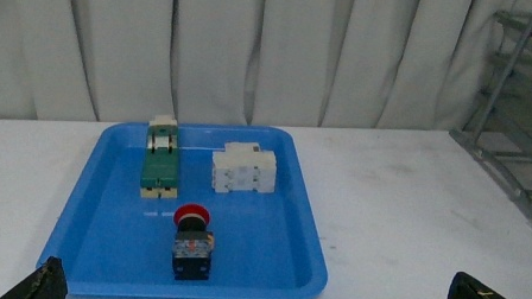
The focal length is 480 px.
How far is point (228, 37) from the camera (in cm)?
65.4
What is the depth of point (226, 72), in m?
0.686
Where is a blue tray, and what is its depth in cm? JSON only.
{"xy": [111, 267], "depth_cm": 47.5}
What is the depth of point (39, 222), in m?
0.533
